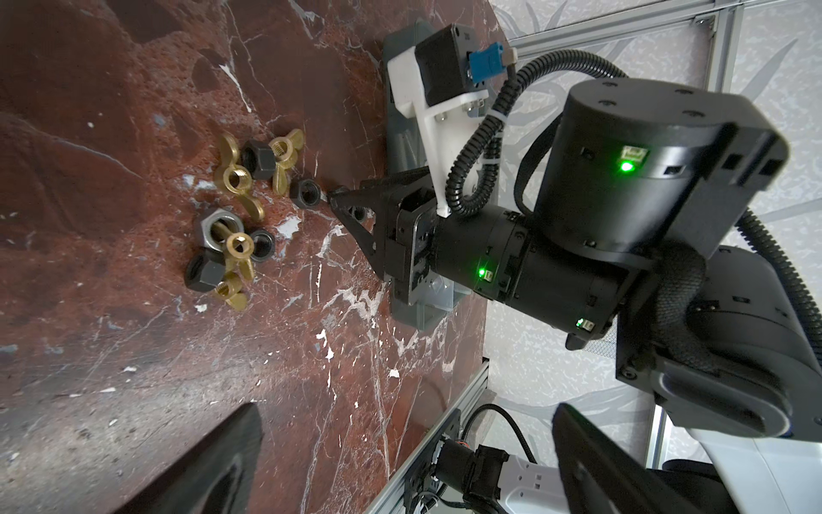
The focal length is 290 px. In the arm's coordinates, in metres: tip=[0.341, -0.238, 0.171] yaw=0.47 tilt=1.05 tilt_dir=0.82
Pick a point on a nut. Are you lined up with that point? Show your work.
Nut: pixel (206, 264)
Spot straight below the gripper: (189, 321)
Offset right in the picture ≈ 0.004 m
Offset up in the picture ≈ 0.035 m
Picture right, in the arm's axes = (cos(yaw), sin(yaw)) = (cos(0.47), sin(0.47)) = (0.892, 0.453)
Picture up, in the arm's axes = (-sin(yaw), cos(yaw)) = (-0.453, 0.892)
Move = offset right · picture right + offset up · picture up = 0.004 · (0.892, 0.453) + 0.035 · (-0.453, 0.892) = (-0.012, 0.033) m
New position = tip + move = (0.341, -0.238) + (-0.012, 0.033) = (0.329, -0.205) m
Distance to move = √((-0.012)² + 0.033²) = 0.035 m
Lined up (within 0.02 m)? 0.035 ≥ 0.02, so no
